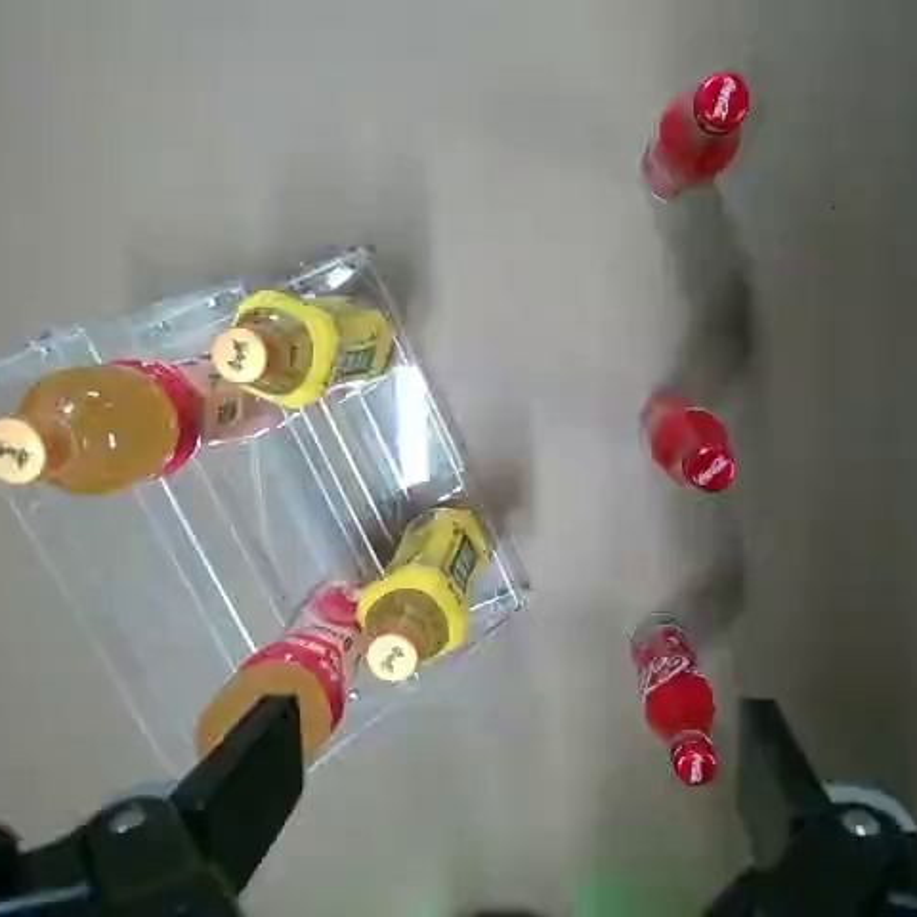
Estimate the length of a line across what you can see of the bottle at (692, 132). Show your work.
True size ≈ 4.9 cm
Edges: (661, 117), (735, 154)
Size in the image = √((735 − 661)² + (154 − 117)²) = 83 px
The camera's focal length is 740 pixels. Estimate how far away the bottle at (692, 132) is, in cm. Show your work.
Distance from the camera = focal length × true size / size in the image = 740 × 4.9 / 83 = 43.7 cm
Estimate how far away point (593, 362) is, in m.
0.596
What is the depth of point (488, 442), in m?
0.610
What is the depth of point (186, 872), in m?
0.081
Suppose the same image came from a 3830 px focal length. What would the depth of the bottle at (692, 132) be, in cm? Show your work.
Distance from the camera = focal length × true size / size in the image = 3830 × 4.9 / 83 = 226.1 cm
